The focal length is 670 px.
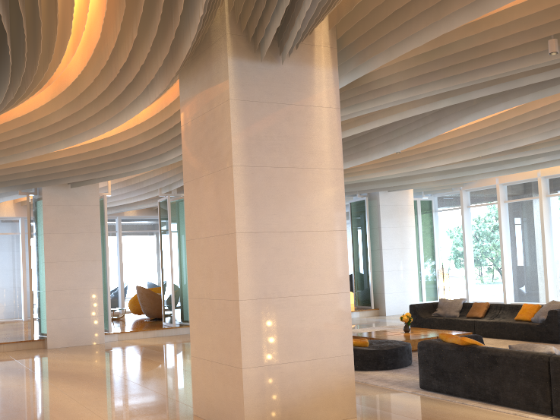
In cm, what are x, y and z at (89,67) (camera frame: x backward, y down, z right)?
(-812, -171, -229)

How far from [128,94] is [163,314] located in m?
9.79

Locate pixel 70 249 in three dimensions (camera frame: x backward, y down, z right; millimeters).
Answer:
(-14819, 876, -4647)

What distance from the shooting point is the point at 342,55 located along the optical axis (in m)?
7.22

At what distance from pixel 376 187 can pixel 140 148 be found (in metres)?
8.04

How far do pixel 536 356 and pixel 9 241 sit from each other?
18.6 m

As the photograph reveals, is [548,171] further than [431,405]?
Yes

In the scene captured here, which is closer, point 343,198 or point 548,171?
point 343,198

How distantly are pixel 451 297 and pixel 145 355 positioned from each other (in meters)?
11.0

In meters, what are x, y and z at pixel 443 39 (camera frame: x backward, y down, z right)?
(-7.36, -1.83, 1.75)

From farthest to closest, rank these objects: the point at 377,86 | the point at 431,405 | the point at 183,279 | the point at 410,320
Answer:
the point at 183,279 > the point at 410,320 > the point at 377,86 > the point at 431,405

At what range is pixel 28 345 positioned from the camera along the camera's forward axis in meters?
14.5

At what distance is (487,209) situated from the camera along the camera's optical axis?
1920 centimetres

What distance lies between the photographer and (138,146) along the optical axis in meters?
11.9

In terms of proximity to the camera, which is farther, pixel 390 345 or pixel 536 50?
pixel 390 345

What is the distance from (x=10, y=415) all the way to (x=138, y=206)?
1316cm

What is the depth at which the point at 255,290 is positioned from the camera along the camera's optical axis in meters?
6.26

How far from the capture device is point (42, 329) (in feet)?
48.5

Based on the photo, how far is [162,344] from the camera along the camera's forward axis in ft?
46.7

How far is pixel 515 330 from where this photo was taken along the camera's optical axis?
39.4ft

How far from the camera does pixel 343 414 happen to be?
6603mm

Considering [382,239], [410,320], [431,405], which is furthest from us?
[382,239]

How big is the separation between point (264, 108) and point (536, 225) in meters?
13.2
